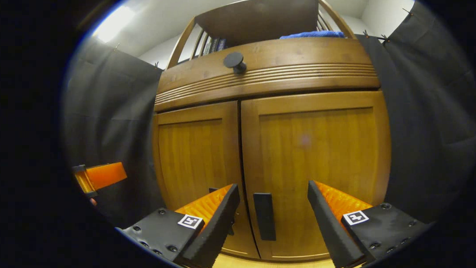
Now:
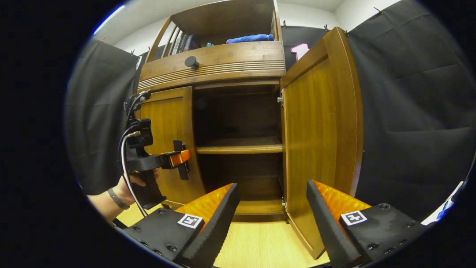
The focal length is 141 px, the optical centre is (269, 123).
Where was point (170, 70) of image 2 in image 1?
[200, 77]
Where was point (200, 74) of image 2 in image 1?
[249, 82]
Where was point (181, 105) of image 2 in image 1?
[219, 132]
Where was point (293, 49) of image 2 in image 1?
hidden
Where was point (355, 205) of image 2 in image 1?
on the gripper
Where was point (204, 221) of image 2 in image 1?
on the gripper
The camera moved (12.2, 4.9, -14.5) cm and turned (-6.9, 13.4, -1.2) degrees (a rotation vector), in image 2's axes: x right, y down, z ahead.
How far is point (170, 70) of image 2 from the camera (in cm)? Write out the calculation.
Same point in image 1: (200, 77)
Lens distortion: too large to triangulate
Depth ≈ 38.2 cm
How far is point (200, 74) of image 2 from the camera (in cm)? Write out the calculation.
Same point in image 1: (249, 82)
Lens distortion: too large to triangulate
Depth ≈ 38.4 cm
